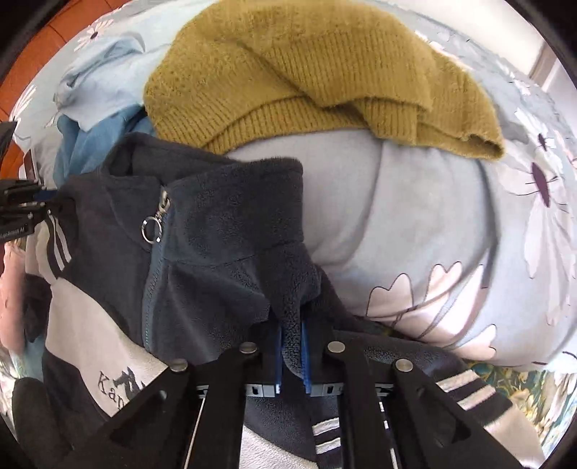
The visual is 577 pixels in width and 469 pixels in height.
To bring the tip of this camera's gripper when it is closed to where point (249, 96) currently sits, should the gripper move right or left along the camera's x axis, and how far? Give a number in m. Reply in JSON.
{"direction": "left", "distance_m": 0.035}

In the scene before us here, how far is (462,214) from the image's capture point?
5.95 inches

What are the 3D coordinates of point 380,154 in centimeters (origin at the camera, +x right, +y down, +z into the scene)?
(7.5, -7.5, 15.8)

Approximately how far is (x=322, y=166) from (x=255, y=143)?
6.0 cm

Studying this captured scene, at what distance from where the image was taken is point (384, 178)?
157mm

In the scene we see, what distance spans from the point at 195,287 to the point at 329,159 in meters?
0.137

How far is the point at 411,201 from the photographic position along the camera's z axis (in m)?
0.156

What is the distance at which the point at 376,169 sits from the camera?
0.159m

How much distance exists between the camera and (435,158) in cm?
14.8

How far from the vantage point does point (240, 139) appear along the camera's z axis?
168 millimetres

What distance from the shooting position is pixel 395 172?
6.15 inches

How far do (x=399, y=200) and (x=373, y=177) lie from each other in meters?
0.028

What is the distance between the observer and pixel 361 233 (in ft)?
0.534

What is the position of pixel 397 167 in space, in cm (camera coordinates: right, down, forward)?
(9.0, -6.4, 15.6)

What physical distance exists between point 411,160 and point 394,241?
71 millimetres

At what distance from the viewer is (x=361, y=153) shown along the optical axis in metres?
0.159

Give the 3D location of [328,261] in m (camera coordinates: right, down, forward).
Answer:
(0.031, 0.011, 0.168)

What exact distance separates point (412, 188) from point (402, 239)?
4.3 centimetres

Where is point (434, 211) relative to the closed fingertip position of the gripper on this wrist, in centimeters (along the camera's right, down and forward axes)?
(12.2, -6.6, 2.5)

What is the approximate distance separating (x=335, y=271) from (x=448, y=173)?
0.446ft

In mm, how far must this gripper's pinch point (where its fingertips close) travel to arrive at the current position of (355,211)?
87
